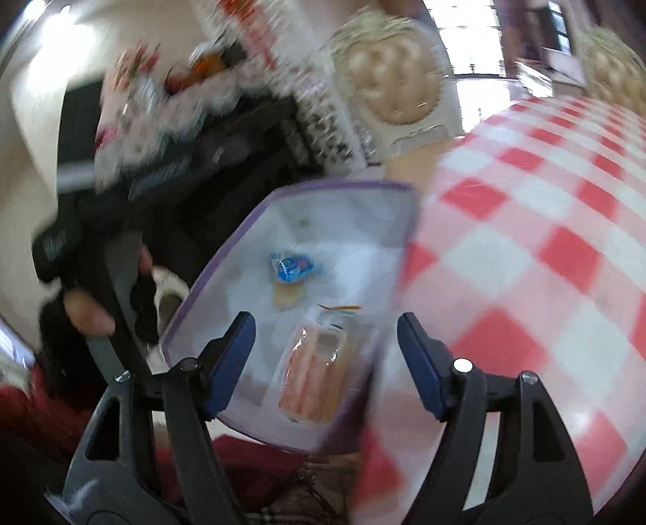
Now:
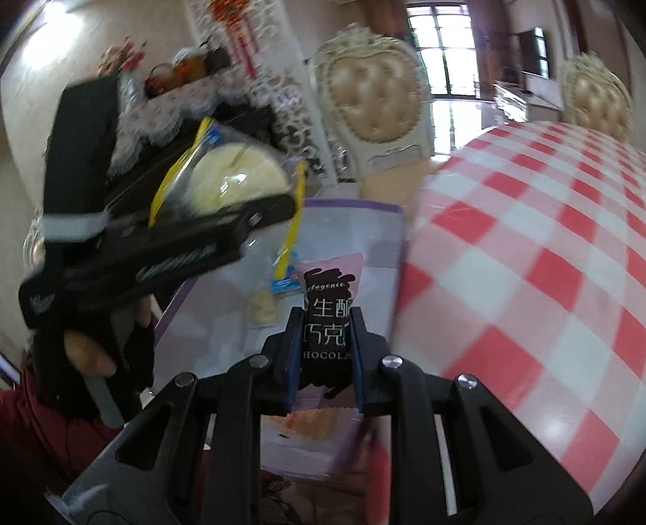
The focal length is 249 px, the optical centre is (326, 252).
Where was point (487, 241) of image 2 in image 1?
[498, 218]
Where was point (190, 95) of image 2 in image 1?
[211, 91]
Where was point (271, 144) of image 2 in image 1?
[297, 133]
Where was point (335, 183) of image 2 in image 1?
[364, 167]
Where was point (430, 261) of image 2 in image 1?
[436, 239]
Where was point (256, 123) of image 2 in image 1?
[279, 113]
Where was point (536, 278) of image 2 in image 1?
[549, 257]
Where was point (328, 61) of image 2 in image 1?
[344, 47]
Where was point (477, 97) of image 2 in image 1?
[502, 76]
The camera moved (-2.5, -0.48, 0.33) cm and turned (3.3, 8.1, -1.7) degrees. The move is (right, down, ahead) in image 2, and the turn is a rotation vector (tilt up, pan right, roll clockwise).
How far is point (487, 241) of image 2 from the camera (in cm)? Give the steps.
Match in image 1: (498, 218)
Lens distortion: too large to triangulate
Depth ≈ 19.3 cm
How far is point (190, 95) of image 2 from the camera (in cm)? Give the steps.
Match in image 1: (211, 91)
Lens distortion: too large to triangulate
Depth ≈ 119.8 cm
